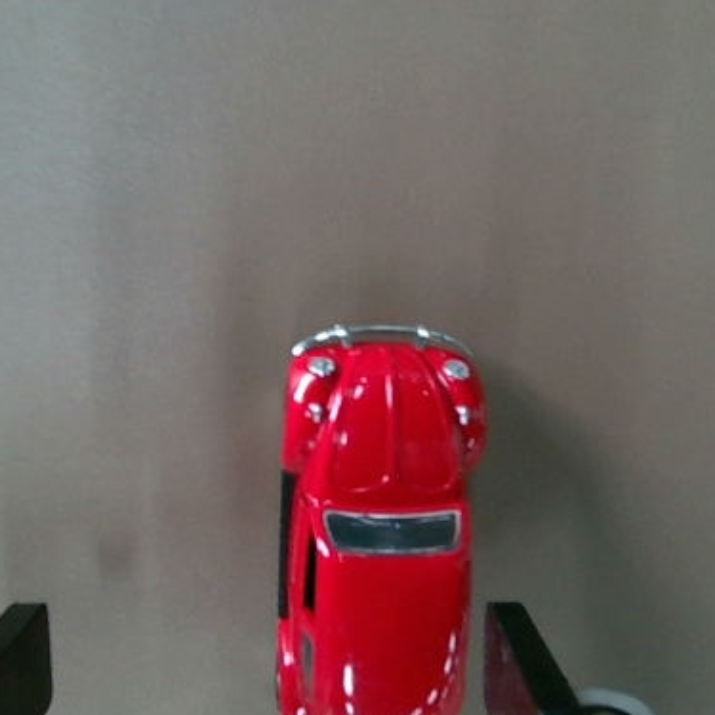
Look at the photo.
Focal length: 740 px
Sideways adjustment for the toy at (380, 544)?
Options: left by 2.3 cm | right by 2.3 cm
right by 2.3 cm
